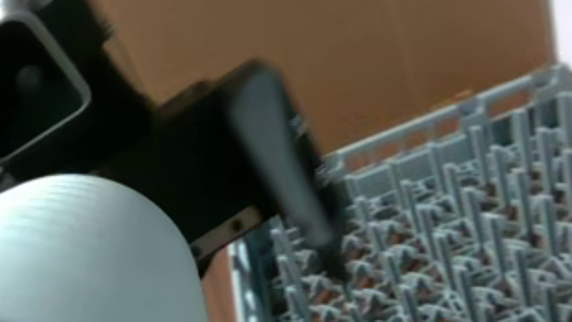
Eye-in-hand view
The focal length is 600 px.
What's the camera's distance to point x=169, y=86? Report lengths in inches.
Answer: 36.1 inches.
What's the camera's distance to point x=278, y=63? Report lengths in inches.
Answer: 36.4 inches.
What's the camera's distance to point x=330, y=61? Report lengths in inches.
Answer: 36.8 inches.
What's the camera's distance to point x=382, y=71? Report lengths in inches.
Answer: 37.6 inches.
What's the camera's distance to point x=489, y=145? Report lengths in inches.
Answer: 31.5 inches.
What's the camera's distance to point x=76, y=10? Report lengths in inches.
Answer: 7.3 inches.
